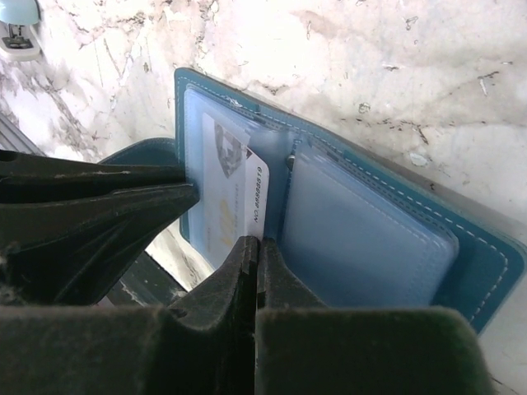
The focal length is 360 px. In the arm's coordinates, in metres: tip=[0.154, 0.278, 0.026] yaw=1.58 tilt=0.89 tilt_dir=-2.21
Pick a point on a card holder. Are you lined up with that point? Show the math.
Card holder: at (342, 205)
Going straight down, the gripper lands at: (285, 233)
Offset right in the image: about 0.037 m
Offset up in the image: about 0.029 m
Image right, in the arm's axes = (cos(yaw), sin(yaw)) = (cos(1.58), sin(1.58)) = (-0.009, 1.000)
Image up, in the arm's axes = (-sin(yaw), cos(yaw)) = (-1.000, -0.009)
Move = offset right * image right + offset up * image up = 0.037 * (-0.009, 1.000) + 0.029 * (-1.000, -0.009) = (-0.029, 0.037) m
Target = tip + move = (0.154, 0.278) + (-0.029, 0.037) = (0.125, 0.315) m
Distance to move = sqrt((-0.029)^2 + 0.037^2) = 0.047 m
Lined up (within 0.02 m)? 0.047 >= 0.02, so no
